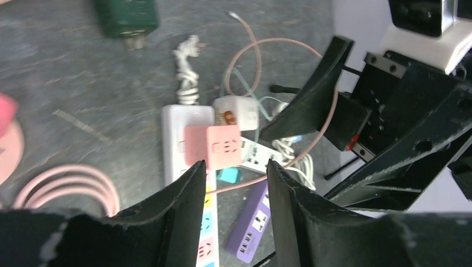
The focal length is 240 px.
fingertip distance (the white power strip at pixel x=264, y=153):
13 inches
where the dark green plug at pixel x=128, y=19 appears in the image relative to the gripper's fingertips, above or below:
above
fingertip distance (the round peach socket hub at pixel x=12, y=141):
9 inches
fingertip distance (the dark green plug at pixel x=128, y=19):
9 inches
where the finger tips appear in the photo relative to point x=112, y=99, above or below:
below
